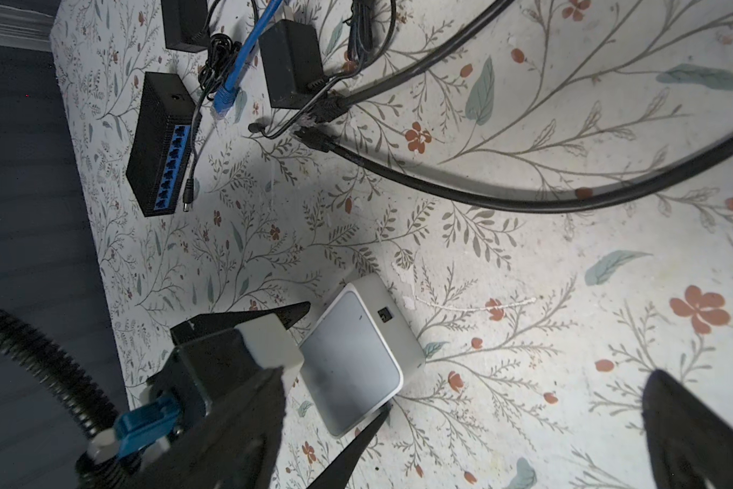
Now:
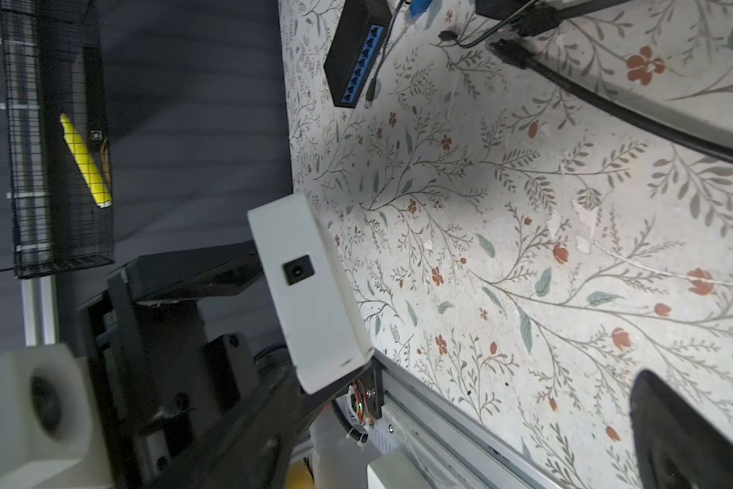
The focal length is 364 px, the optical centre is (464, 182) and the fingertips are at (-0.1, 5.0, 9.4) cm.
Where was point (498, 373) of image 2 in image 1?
[367, 460]
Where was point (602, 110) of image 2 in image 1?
[392, 180]
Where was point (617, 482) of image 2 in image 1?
out of view
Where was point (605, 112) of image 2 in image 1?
[395, 181]
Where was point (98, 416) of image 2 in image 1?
out of view
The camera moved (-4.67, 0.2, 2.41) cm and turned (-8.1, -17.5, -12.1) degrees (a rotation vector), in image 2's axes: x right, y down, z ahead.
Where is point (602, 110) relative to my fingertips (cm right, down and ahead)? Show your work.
Match in image 1: (392, 180)
Lens distortion: small
Corrected for the turn = (392, 180) rotated by (8.1, 17.5, 12.1) degrees = (511, 125)
Parallax in x = 511 - 602 = -91 px
Pixels from centre = 511 - 464 = 47 px
Depth = (focal length · move right - pixels from centre · move ahead) / parallax = (364 · (-4.67) - 47 · 2.41) / (-91) = (-1699.88 - 113.27) / (-91) = -1813.15 / (-91) = 19.9 cm
Right of the camera ≈ 7.6 cm
Down from the camera ≈ -3.7 cm
From the fingertips = (right, down, depth) - fingertips = (7.6, -3.7, 19.9) - (-0.1, 5.0, 9.4) = (7.7, -8.7, 10.5) cm
Between the fingers? no
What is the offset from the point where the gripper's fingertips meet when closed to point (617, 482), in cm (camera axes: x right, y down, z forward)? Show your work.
Match in image 1: out of view, so can't triangulate
Estimated depth ≈ 21.7 cm
Right of the camera ≈ 9.2 cm
Down from the camera ≈ 16.8 cm
From the fingertips = (right, down, depth) - fingertips = (9.2, 16.8, 21.7) - (-0.1, 5.0, 9.4) = (9.3, 11.8, 12.3) cm
Between the fingers? no
